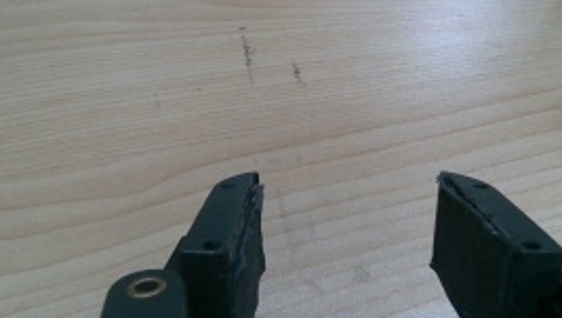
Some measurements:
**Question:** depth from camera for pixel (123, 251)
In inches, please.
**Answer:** 6.4 in

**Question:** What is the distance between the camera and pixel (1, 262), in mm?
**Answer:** 161 mm

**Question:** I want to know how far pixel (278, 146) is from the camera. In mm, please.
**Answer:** 188 mm

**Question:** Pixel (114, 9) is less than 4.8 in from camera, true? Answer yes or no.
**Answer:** no

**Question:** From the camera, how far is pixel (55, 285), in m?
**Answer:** 0.155 m

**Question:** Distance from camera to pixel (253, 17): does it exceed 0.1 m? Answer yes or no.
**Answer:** yes

